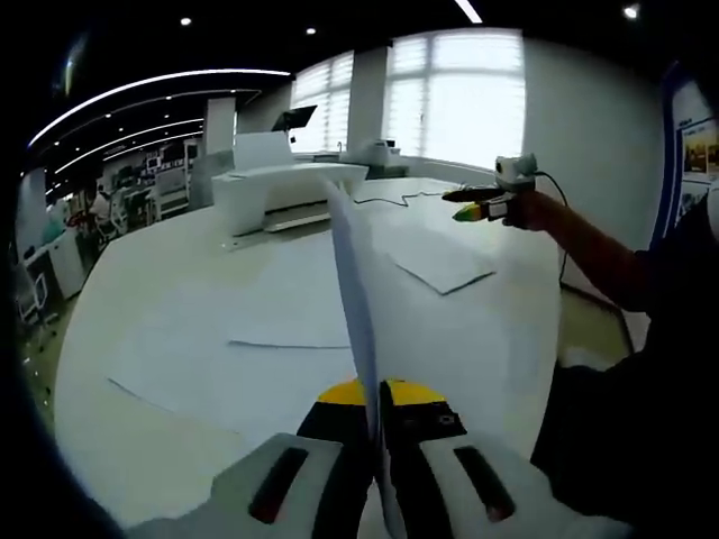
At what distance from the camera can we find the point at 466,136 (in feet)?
6.906

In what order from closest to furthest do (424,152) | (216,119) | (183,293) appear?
(183,293)
(424,152)
(216,119)

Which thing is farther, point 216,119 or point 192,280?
point 216,119

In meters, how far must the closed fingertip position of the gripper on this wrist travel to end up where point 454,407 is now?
0.114

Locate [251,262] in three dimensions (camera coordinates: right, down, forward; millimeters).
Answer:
(-231, -12, 393)

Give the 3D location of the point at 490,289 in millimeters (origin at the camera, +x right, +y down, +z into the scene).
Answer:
(188, 34, 358)

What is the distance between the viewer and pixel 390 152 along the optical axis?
92.31 inches

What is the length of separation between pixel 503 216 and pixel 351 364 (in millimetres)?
380

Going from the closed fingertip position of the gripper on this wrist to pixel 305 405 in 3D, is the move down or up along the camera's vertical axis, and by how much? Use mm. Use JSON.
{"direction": "down", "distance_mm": 66}

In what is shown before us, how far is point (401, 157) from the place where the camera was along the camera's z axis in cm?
254.9

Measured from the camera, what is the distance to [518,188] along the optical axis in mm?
359

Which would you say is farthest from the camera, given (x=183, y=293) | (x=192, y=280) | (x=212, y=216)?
(x=212, y=216)

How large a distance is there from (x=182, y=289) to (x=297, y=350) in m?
0.253

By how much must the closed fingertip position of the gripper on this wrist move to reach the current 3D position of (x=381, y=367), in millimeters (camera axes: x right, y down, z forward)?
(7, 46, 92)

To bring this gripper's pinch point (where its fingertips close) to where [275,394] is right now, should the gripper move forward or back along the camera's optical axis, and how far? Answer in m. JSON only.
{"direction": "forward", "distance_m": 0.050}

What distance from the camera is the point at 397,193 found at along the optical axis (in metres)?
1.084

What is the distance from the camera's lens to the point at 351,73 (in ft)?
8.659

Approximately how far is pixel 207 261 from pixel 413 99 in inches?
113.84

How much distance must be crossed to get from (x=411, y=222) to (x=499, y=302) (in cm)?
39.2

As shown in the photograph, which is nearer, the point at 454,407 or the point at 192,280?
the point at 454,407

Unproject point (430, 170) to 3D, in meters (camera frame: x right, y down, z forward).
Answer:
(0.615, -1.121, 2.479)

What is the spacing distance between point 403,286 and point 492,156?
2.333 meters

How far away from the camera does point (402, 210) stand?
0.787 metres

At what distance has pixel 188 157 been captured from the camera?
11.947ft

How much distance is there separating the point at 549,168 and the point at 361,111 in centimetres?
249.1

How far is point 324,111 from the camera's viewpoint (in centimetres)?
320.9
